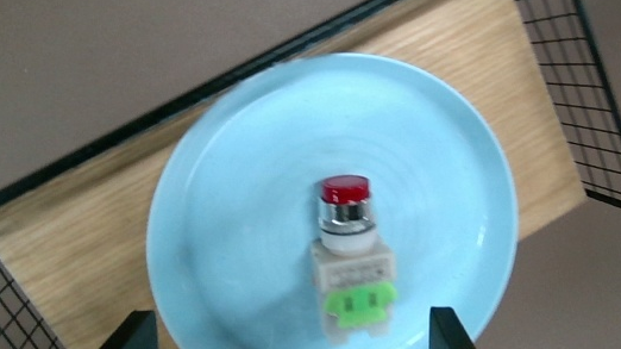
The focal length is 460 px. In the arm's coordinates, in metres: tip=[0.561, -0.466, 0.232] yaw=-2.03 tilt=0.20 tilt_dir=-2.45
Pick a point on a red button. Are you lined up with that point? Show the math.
Red button: at (340, 189)
Spot straight below the gripper: (278, 242)
Error right in the image ≈ 0.027 m
Error up in the image ≈ 0.033 m
Image right, in the arm's axes = (cos(yaw), sin(yaw)) = (cos(-2.03), sin(-2.03)) = (-0.443, -0.896)
Image up, in the arm's axes = (-sin(yaw), cos(yaw)) = (0.896, -0.443)
Move = error right * image right + error up * image up = 0.027 * (-0.443, -0.896) + 0.033 * (0.896, -0.443) = (0.018, -0.039) m
Target = tip + move = (0.561, -0.466) + (0.018, -0.039) = (0.579, -0.505) m
Distance to move = sqrt(0.018^2 + (-0.039)^2) = 0.043 m
Lined up (within 0.02 m)? 0.043 >= 0.02, so no
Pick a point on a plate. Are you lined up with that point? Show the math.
Plate: at (232, 229)
Spot straight below the gripper: (278, 242)
Error right in the image ≈ -0.023 m
Error up in the image ≈ 0.010 m
Image right, in the arm's axes = (cos(yaw), sin(yaw)) = (cos(-2.03), sin(-2.03)) = (-0.443, -0.896)
Image up, in the arm's axes = (-sin(yaw), cos(yaw)) = (0.896, -0.443)
Move = error right * image right + error up * image up = -0.023 * (-0.443, -0.896) + 0.010 * (0.896, -0.443) = (0.019, 0.016) m
Target = tip + move = (0.561, -0.466) + (0.019, 0.016) = (0.580, -0.450) m
Distance to move = sqrt(0.019^2 + 0.016^2) = 0.025 m
Lined up (within 0.02 m)? 0.025 >= 0.02, so no
